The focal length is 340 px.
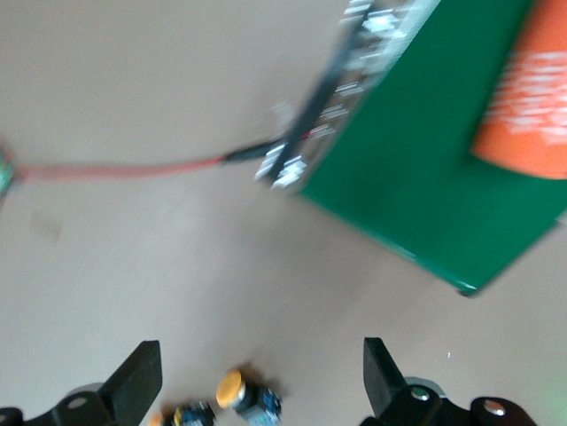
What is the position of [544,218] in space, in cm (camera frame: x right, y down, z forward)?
(16.0, 0.1, 21.1)

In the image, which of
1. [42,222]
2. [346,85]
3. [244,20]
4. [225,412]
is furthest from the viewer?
[225,412]

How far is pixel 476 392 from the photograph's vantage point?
391mm

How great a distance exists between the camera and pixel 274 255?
12.92 inches

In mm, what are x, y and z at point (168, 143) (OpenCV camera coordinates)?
(-98, -61, 286)

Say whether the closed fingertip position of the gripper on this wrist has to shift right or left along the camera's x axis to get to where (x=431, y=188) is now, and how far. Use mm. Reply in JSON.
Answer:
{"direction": "right", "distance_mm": 100}

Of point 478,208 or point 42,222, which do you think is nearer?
point 478,208

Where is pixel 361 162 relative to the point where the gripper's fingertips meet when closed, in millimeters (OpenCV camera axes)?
(56, -95, 44)

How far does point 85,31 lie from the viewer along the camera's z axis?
0.251 metres

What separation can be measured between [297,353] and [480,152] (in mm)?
288

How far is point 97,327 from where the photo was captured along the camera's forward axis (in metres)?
0.396

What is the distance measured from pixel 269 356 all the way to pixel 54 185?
0.283 meters

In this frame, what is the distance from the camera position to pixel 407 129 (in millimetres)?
196

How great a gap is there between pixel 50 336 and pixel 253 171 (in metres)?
0.337

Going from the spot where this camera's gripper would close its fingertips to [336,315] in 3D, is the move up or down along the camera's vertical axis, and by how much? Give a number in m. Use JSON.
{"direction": "down", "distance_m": 0.040}

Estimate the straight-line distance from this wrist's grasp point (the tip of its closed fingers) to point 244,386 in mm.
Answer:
268

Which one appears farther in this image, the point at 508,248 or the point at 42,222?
the point at 42,222

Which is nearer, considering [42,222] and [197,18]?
[197,18]

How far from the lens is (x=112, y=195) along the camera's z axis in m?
0.314

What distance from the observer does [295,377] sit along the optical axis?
0.407 m

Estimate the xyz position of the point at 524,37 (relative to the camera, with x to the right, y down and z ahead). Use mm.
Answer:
(118, -89, 169)

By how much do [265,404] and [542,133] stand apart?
0.380 metres

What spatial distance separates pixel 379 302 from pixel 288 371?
0.476 ft

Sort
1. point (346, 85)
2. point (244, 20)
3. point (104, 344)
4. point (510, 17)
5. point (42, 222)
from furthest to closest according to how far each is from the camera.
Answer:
point (104, 344) → point (42, 222) → point (244, 20) → point (346, 85) → point (510, 17)

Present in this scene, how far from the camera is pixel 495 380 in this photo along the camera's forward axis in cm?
37.9

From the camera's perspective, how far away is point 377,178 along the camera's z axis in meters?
0.212

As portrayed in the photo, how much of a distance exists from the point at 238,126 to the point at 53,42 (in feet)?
0.494
